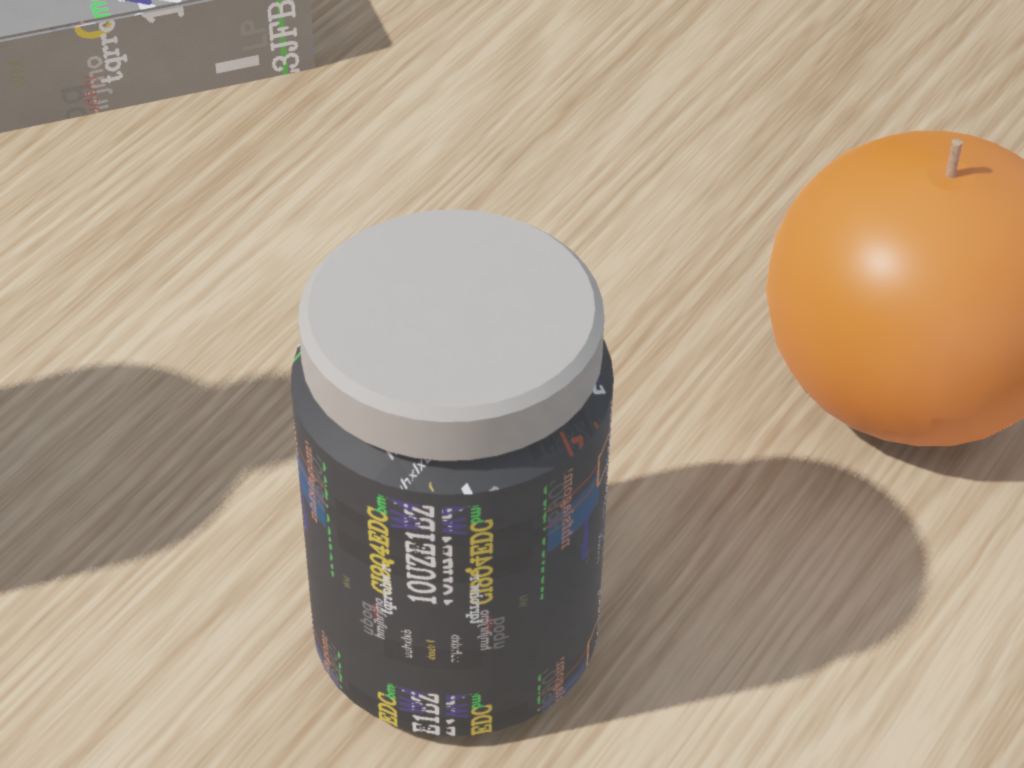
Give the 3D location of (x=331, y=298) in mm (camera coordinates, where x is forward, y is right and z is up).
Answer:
(435, -36, 17)

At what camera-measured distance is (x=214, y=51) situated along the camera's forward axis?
64.6 centimetres

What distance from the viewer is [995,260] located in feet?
1.653

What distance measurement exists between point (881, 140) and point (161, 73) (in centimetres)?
22.8

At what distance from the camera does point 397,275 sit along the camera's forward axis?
0.439 metres

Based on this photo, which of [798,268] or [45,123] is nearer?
[798,268]

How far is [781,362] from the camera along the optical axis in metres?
0.576

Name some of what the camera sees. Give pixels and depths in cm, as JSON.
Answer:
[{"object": "jar", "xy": [453, 468], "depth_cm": 42.5}]

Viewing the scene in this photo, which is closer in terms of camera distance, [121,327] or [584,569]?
[584,569]

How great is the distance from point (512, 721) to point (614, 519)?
0.072 meters

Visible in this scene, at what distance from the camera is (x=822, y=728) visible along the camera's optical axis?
49.3cm

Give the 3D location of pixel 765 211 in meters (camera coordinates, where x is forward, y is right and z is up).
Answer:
(0.618, 0.073, 0.050)

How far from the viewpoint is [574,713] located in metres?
0.495

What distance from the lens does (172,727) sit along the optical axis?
0.491 metres

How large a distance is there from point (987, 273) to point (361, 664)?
171 mm

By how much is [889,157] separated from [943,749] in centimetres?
14.2

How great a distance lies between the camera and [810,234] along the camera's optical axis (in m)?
0.521

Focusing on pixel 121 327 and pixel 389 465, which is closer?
pixel 389 465
